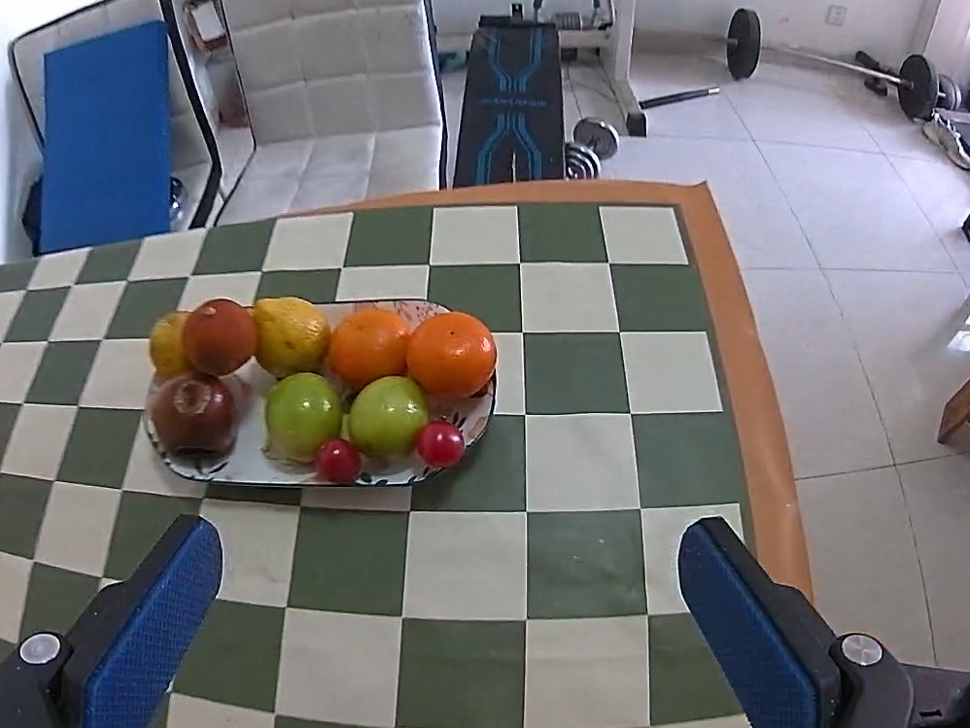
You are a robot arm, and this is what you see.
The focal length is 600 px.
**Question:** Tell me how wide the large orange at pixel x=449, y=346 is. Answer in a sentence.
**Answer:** It measures about 6.1 cm.

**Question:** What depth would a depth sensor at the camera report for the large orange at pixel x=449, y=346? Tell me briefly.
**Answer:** 40.4 cm or so.

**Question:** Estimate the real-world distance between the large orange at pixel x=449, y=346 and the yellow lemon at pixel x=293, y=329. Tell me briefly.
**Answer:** About 11.7 cm.

